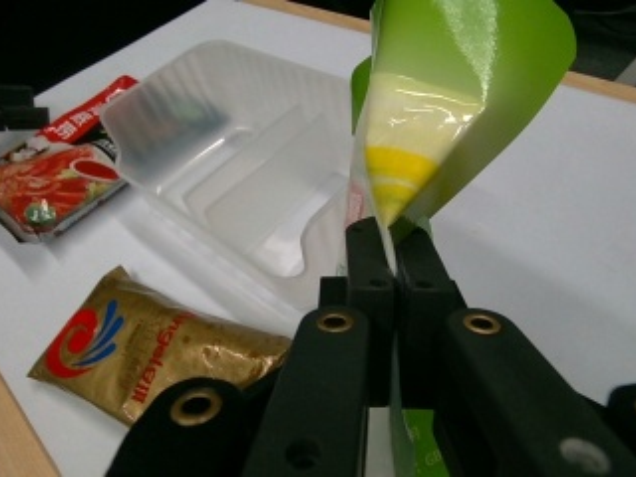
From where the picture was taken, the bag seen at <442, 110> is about 0.098 m away.
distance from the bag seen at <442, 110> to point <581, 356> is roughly 0.221 m
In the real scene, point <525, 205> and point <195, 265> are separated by 0.263 m, point to point.
